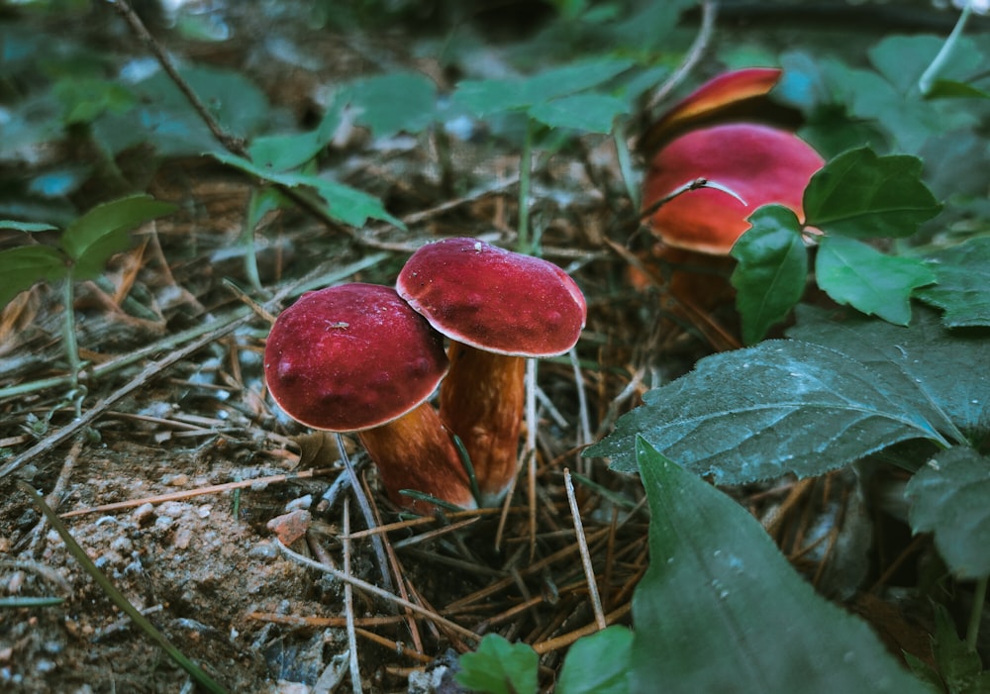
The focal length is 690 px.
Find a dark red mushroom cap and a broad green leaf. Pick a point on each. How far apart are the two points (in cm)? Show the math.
Dark red mushroom cap: at (493, 298), depth ≈ 15.8 cm
Broad green leaf: at (769, 414), depth ≈ 14.9 cm
Offset in the image plane ≈ 6.5 cm
Depth offset = 15.8 − 14.9 = 0.9 cm
Straight-line distance = √(offset in the image plane² + depth offset²) = √(6.5² + 0.9²) = 6.6 cm
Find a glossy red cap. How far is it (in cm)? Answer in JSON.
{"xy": [351, 358], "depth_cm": 15.1}
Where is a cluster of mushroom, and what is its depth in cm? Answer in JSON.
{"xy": [407, 360], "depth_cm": 15.6}
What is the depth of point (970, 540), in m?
0.117
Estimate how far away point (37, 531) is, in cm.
15.4
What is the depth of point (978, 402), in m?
0.149
